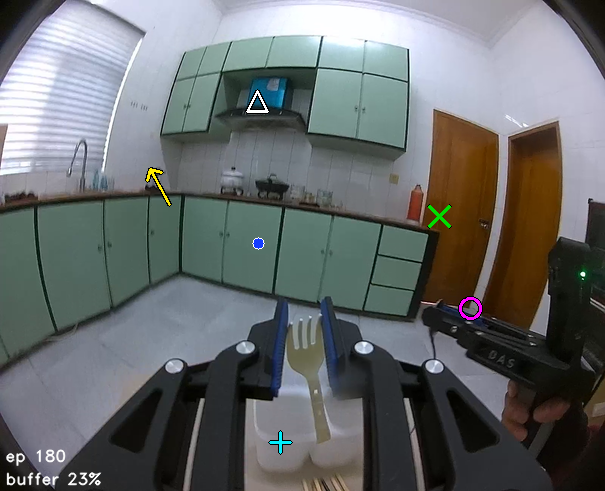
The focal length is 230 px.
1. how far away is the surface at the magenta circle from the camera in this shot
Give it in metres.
It's roughly 2.11 metres from the lens.
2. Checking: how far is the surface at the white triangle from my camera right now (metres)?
1.79 metres or so.
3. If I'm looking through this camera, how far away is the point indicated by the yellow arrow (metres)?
1.86 metres.
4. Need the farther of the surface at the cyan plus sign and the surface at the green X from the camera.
The surface at the green X, I'd say.
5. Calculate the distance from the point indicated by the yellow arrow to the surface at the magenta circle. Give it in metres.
3.77 metres or so.
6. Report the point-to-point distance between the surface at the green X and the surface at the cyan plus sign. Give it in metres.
About 2.34 metres, straight-line.
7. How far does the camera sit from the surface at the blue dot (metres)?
About 1.79 metres from the camera.
